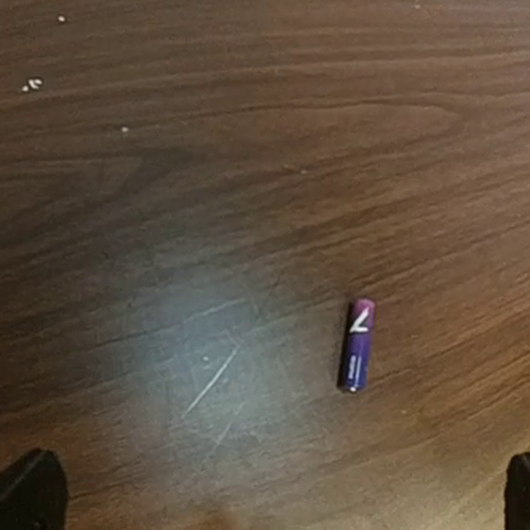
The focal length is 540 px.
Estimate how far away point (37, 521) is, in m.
0.081
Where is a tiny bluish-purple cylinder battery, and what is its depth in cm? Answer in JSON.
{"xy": [363, 310], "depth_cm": 24.9}
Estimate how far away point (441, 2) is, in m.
0.388
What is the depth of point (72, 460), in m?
0.191
